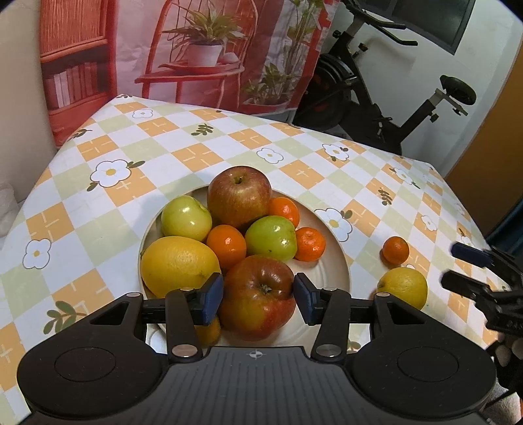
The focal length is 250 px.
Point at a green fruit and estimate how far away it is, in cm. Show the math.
Position in the image: (271, 236)
Opposite edges: (246, 232), (296, 241)
Size in the image = sqrt((296 - 246)^2 + (241 - 232)^2) = 51 px
Real size ≈ 4.6 cm
Depth = focal length * real size / size in the image = 250 * 4.6 / 51 = 22.5 cm
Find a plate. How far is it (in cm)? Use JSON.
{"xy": [329, 272], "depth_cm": 24.1}
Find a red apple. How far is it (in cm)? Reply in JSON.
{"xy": [258, 303], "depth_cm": 14.4}
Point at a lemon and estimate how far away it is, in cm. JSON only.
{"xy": [405, 283], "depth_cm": 20.6}
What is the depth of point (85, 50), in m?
0.385
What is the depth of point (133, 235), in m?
0.224
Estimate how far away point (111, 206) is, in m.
0.238
